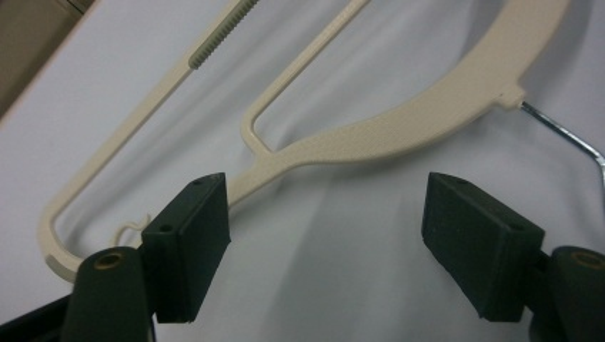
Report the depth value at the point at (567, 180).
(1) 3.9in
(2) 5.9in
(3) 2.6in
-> 1
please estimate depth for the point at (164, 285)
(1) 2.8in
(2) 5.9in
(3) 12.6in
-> 1
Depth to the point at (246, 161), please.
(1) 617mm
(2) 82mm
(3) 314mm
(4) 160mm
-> 4
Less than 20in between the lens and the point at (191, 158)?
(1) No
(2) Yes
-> 2
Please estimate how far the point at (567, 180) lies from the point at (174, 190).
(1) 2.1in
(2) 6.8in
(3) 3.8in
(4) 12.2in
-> 2
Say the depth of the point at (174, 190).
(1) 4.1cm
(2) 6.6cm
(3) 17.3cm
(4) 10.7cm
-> 3
